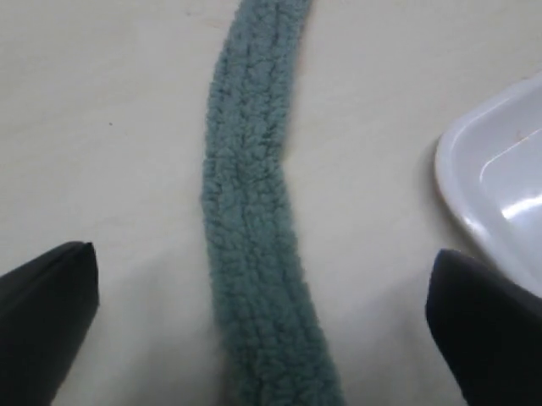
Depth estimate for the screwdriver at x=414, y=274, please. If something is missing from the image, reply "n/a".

n/a

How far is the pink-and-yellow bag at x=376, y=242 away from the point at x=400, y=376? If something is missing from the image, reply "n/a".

n/a

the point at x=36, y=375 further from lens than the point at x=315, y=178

Nope.

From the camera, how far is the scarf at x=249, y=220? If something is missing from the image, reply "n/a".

Around 15.7 centimetres.

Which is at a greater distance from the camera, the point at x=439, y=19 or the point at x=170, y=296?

The point at x=439, y=19 is the more distant one.

